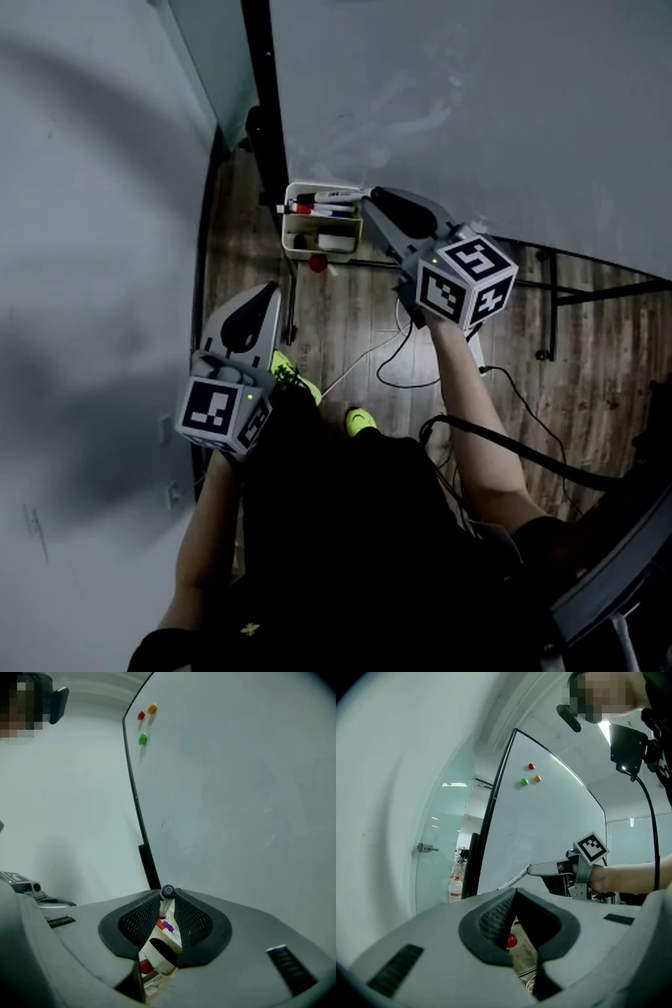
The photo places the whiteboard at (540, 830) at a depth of thirty-five centimetres.
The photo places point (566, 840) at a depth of forty-one centimetres.
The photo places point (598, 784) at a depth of two hundred twenty-seven centimetres.
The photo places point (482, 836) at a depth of twenty-six centimetres.
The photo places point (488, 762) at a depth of one hundred ninety-two centimetres.
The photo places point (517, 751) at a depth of thirty-three centimetres.
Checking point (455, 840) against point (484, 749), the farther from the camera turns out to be point (484, 749).
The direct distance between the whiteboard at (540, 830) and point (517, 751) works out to thirty-five centimetres.
